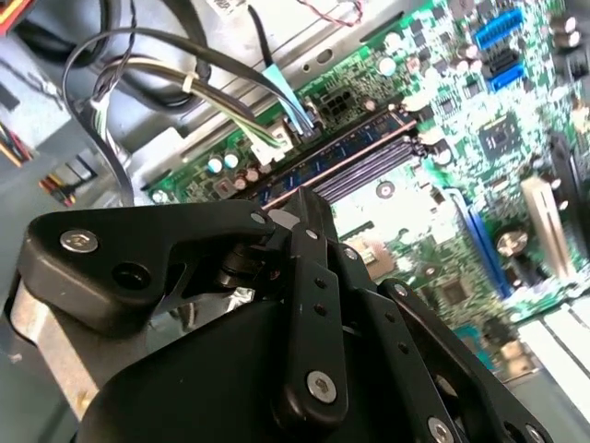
Q1. Distance between point (318, 385) and point (277, 282) please
Use inches. Round it.
A1. 2 inches

Q2. Okay, point (303, 60) versus point (373, 197): which one's closer to the camera?
A2. point (303, 60)

Q3. distance from camera to point (52, 61), in inches? Round it.
A3. 7 inches

Q4. Point (354, 374) or point (277, 282), which one's closer?
A4. point (354, 374)

Q5. How far is it from point (52, 61) over to point (354, 374), in inches? Round it.
A5. 8 inches

Q6. Point (254, 413) is less than 5 inches from camera, true? True or false?
A6. true

